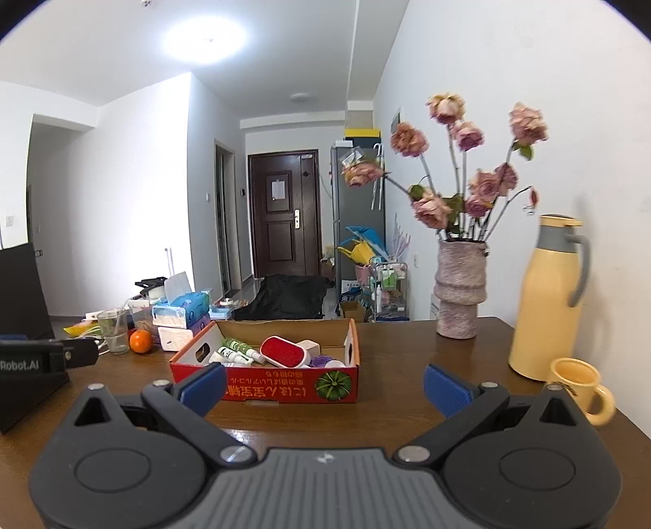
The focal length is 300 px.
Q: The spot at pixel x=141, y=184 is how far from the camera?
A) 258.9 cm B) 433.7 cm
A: A) 258.9 cm
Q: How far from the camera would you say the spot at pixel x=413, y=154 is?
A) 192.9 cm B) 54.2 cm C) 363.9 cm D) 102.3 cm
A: B) 54.2 cm
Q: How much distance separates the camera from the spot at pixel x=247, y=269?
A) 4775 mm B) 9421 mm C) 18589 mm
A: A) 4775 mm
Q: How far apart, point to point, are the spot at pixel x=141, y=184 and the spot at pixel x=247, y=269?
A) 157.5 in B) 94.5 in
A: B) 94.5 in
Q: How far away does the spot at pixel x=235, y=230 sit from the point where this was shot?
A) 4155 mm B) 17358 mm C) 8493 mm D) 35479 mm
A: A) 4155 mm
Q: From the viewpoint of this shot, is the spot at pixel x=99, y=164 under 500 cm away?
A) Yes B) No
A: A) Yes
